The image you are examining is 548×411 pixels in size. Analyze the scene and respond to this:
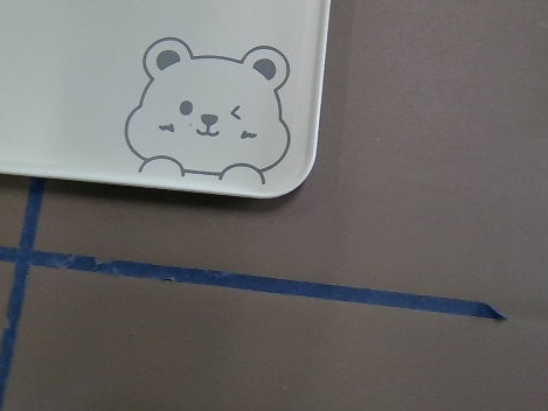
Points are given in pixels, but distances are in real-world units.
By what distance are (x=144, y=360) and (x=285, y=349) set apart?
0.092m

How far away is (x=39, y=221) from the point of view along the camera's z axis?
0.368 m

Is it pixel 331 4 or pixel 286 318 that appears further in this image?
pixel 331 4

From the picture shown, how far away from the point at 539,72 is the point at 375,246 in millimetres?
171

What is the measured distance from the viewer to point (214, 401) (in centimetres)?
34.5

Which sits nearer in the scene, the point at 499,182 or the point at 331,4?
the point at 499,182

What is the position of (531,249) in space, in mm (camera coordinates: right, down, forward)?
(172, 29, 358)

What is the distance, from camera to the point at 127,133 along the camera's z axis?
1.237 feet

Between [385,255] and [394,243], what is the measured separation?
1.0 cm

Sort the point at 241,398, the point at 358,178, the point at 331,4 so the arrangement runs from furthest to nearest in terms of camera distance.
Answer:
the point at 331,4, the point at 358,178, the point at 241,398

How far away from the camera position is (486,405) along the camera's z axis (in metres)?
0.341

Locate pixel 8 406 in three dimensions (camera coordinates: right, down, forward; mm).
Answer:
(-171, 130, 347)

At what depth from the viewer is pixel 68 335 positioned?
0.354 m

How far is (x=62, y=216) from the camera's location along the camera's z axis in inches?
14.50

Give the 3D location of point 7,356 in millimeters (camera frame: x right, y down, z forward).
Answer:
(-174, 99, 353)

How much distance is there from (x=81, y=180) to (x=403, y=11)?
25.5 cm

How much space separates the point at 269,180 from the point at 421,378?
0.165 metres

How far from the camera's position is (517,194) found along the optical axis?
1.195 ft

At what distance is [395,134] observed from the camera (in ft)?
1.227

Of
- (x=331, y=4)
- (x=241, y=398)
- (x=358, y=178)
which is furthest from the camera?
(x=331, y=4)

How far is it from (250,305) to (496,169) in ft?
0.626

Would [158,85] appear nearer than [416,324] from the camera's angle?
No

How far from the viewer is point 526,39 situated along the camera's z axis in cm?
38.5
